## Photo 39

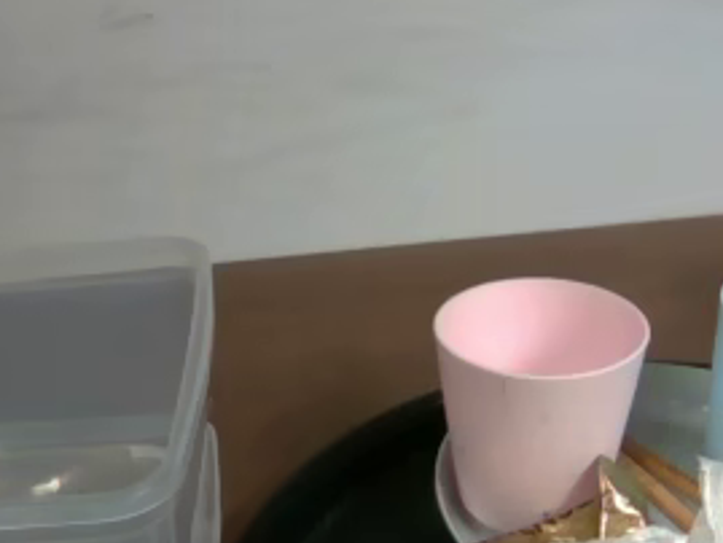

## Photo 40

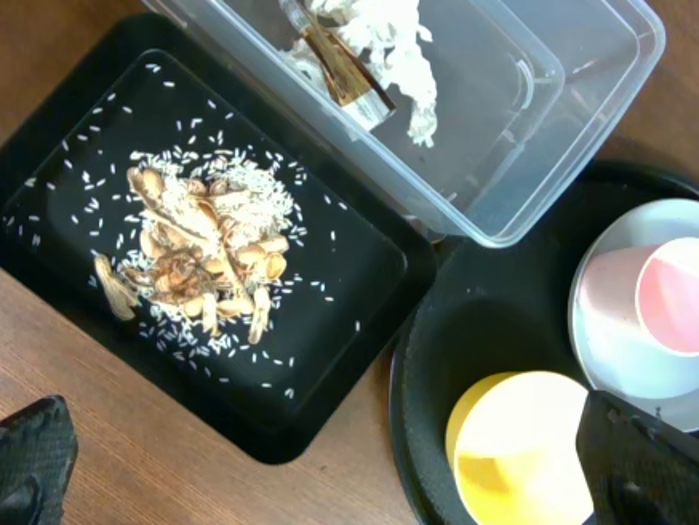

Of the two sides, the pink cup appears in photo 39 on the right.
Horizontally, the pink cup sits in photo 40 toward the right.
